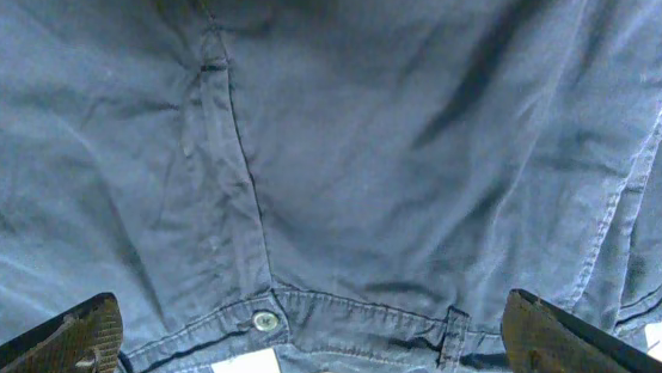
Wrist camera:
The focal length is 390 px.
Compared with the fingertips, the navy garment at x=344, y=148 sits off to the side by 19 mm right.
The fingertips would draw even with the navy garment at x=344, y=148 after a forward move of 133 mm.
